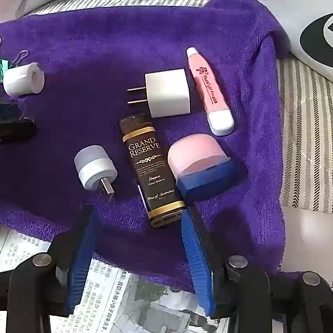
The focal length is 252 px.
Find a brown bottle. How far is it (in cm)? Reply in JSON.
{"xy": [152, 169], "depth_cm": 15.4}
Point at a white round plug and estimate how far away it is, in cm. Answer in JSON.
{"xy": [94, 169], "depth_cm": 14.8}
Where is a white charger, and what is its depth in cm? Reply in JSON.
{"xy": [168, 93], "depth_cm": 16.3}
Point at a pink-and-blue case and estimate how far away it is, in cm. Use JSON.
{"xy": [199, 167], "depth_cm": 14.0}
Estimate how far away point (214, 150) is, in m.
0.14
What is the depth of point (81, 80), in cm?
22.1
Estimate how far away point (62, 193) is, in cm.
16.8
